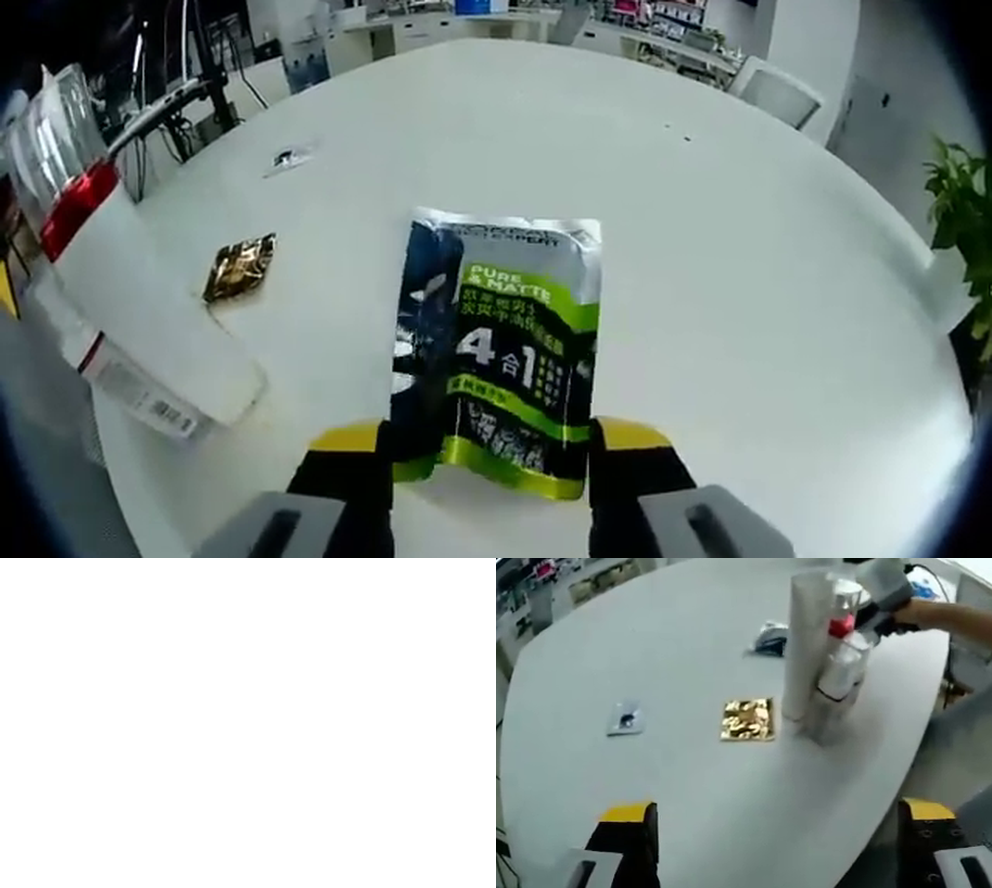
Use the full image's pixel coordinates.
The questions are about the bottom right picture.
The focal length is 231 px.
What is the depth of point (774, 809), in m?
0.212
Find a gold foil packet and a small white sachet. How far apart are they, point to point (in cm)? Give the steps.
Gold foil packet: at (748, 718), depth ≈ 28.5 cm
Small white sachet: at (624, 718), depth ≈ 28.0 cm
Difference in the image plane ≈ 18.0 cm
Depth difference = 28.5 − 28.0 = 0.5 cm
Distance = √(difference in the image plane² + depth difference²) = √(18.0² + 0.5²) = 18.0 cm
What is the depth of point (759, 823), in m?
0.202
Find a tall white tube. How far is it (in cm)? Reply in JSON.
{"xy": [799, 645], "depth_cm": 17.2}
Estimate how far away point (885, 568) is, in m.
0.233
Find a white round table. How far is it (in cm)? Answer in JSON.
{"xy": [672, 612], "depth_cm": 49.3}
